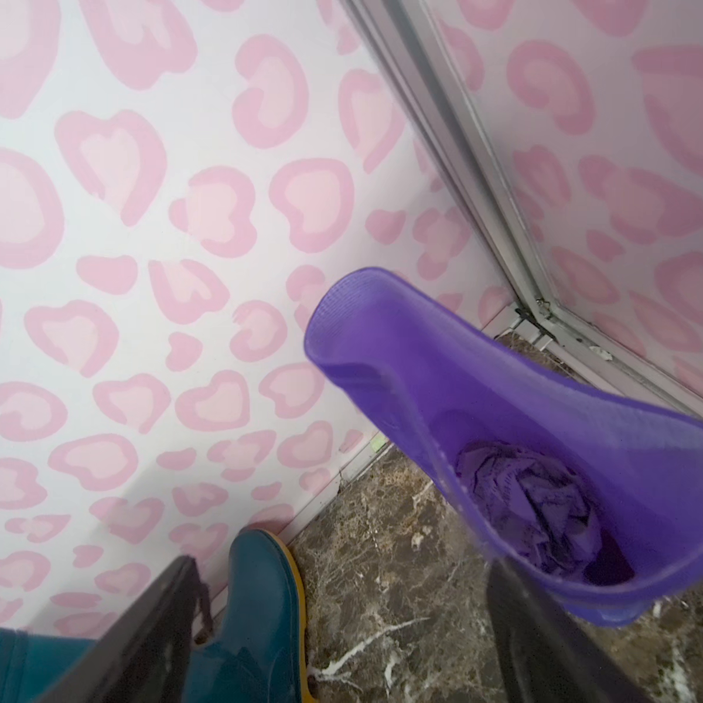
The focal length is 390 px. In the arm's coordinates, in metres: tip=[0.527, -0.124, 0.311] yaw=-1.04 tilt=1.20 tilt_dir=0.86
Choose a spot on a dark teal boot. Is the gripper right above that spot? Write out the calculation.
Dark teal boot: at (247, 667)
Spot straight below the gripper: (604, 631)
Error right in the image ≈ -0.282 m
Error up in the image ≈ -0.024 m
Image right, in the arm's axes = (cos(yaw), sin(yaw)) = (cos(-1.04), sin(-1.04)) = (0.506, -0.862)
Image up, in the arm's axes = (-sin(yaw), cos(yaw)) = (0.862, 0.506)
Move = error right × image right + error up × image up = -0.282 × (0.506, -0.862) + (-0.024) × (0.862, 0.506) = (-0.163, 0.231) m
New position = tip + move = (0.527, -0.124) + (-0.163, 0.231) = (0.364, 0.107) m
Distance to move = √((-0.163)² + 0.231²) = 0.283 m
Lined up (within 0.02 m)? 0.283 ≥ 0.02, so no
